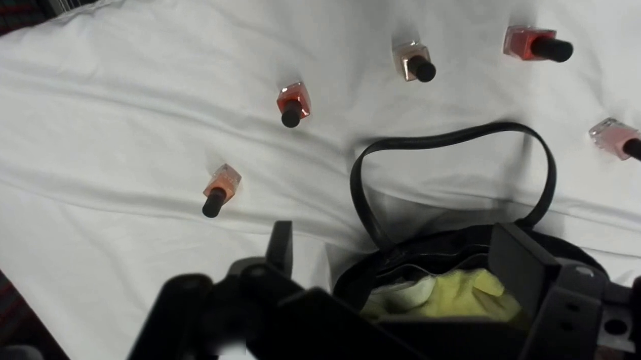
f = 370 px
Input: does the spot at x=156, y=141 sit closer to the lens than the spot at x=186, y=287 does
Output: no
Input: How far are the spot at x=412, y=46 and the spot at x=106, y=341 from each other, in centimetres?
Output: 61.5 centimetres
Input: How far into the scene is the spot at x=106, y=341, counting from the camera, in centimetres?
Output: 58.4 centimetres
